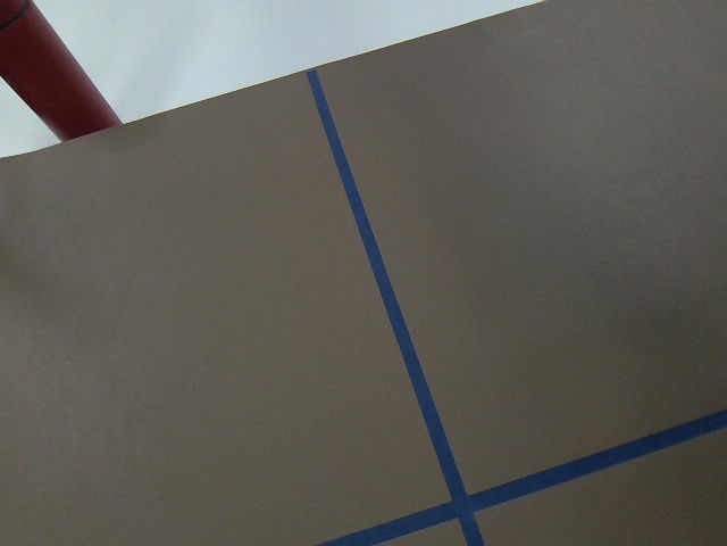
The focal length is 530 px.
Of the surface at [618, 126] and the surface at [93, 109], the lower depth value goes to the surface at [618, 126].
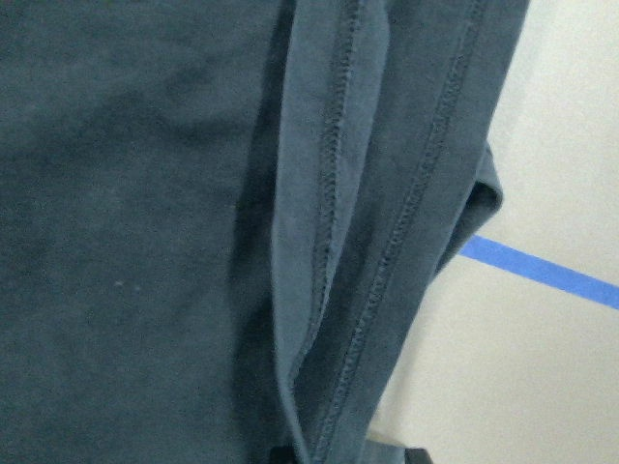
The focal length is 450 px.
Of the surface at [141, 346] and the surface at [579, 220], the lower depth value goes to the surface at [141, 346].
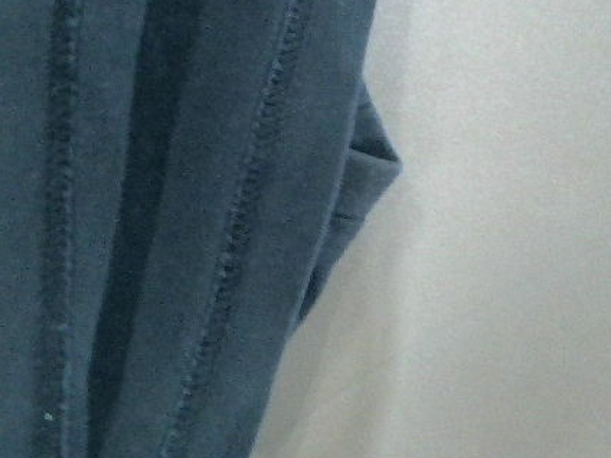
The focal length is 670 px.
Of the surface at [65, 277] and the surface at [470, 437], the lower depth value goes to the surface at [65, 277].
